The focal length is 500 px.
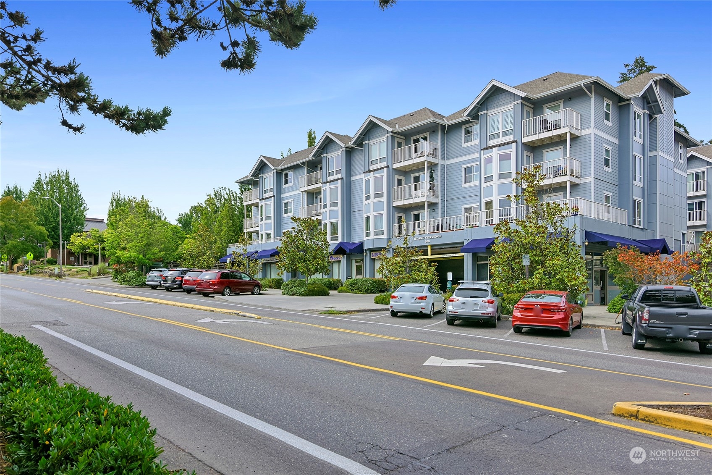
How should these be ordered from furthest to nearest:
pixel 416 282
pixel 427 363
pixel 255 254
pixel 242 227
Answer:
pixel 242 227 > pixel 255 254 > pixel 416 282 > pixel 427 363

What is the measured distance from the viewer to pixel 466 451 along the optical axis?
205 inches

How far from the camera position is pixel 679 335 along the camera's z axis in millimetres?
12430

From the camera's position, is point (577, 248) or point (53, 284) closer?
point (577, 248)

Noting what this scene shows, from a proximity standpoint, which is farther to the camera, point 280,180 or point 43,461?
point 280,180

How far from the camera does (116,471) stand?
3596 millimetres

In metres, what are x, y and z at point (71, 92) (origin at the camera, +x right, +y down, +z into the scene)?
(-4.12, -2.10, 7.31)

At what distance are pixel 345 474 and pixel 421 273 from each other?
2330cm

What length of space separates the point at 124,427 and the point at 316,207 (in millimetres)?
44493

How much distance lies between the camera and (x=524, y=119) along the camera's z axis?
3297 centimetres

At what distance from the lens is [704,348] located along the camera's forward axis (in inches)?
518

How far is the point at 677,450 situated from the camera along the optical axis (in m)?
5.32

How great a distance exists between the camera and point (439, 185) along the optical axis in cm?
3838

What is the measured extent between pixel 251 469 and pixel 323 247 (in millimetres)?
30979

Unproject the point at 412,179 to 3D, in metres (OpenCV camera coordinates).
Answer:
(4.54, -4.66, 40.28)

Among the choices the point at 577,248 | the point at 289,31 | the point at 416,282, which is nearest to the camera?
the point at 289,31

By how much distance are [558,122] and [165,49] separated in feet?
95.0

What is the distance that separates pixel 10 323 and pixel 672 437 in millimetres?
18193

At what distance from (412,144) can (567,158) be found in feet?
42.2

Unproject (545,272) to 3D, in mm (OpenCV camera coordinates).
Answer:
(8215, 1525, 21812)

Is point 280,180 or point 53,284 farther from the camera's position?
point 280,180

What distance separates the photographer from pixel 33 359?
7.00 meters

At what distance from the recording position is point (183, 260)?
2267 inches
